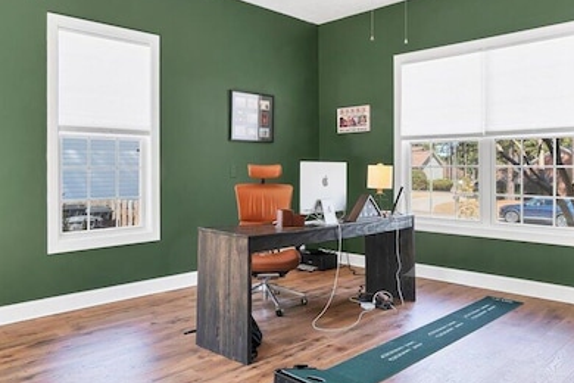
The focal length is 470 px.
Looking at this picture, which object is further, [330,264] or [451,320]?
[330,264]

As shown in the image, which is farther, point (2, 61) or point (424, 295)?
point (424, 295)

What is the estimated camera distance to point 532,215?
4787 mm

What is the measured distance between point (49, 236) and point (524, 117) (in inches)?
177

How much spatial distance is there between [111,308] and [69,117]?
5.58 feet

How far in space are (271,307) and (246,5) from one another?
11.2ft

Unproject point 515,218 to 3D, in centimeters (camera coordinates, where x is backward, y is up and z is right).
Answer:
(-488, -25, 223)

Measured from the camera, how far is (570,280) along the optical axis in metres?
4.51

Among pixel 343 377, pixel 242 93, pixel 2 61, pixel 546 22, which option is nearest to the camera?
pixel 343 377

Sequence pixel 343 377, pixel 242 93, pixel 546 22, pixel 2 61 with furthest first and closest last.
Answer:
1. pixel 242 93
2. pixel 546 22
3. pixel 2 61
4. pixel 343 377

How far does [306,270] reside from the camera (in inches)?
224

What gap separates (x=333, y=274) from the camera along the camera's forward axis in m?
5.59

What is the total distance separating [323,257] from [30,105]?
3603 mm

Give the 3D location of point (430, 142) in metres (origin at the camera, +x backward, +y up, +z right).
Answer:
(-5.40, 0.56, 1.58)

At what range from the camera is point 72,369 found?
2.85 meters

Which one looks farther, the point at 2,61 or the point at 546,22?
the point at 546,22

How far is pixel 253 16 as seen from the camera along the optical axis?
5.47 m

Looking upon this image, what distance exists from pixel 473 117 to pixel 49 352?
4441 millimetres

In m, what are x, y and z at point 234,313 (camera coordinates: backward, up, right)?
(-3.04, -0.77, -0.34)

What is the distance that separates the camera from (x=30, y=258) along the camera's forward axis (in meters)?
3.73

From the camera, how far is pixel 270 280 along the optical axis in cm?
465

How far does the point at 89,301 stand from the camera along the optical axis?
161 inches

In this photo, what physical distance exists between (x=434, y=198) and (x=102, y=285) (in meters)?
3.60
